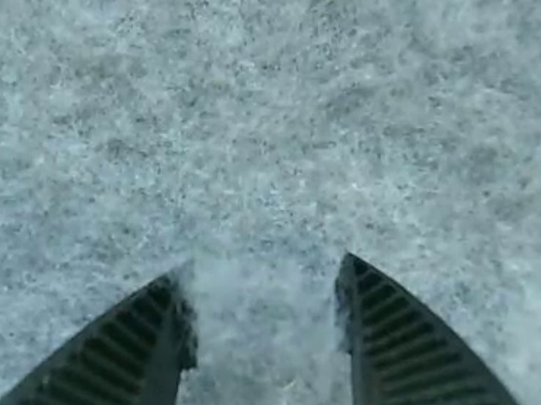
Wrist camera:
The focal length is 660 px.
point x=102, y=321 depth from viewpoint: 0.11m
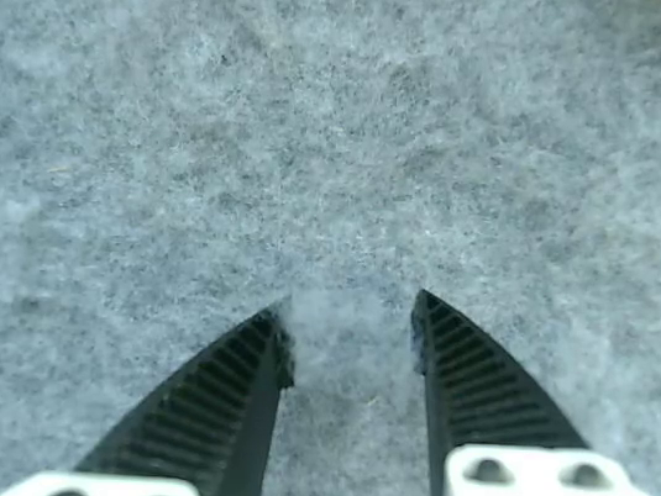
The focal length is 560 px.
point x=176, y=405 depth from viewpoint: 0.09m
